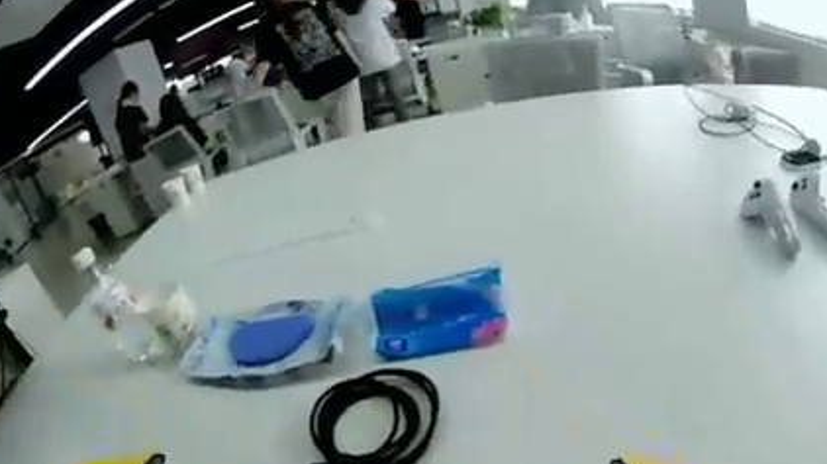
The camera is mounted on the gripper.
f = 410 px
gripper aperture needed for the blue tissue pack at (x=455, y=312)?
72 mm
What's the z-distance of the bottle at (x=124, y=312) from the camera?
479 mm
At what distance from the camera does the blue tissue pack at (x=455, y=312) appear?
399 mm
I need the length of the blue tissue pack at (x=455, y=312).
125 mm
